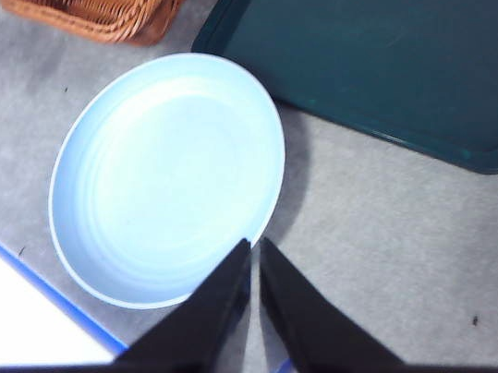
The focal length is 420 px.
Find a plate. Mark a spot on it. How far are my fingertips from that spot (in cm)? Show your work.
Where the fingertips would meet: at (256, 250), depth ~ 12.3 cm
Plate: at (167, 180), depth ~ 33.4 cm
Ahead = object depth - fingertip depth = 33.4 - 12.3 = 21.1 cm
Right of the fingertips ~ -7.0 cm
Down from the fingertips ~ -0.5 cm
Total distance = sqrt(ahead**2 + right**2 + down**2) = sqrt(21.1**2 + (-7.0)**2 + (-0.5)**2) = 22.2 cm
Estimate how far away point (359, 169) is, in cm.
28.6
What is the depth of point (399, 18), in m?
0.314
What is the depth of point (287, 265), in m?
0.099
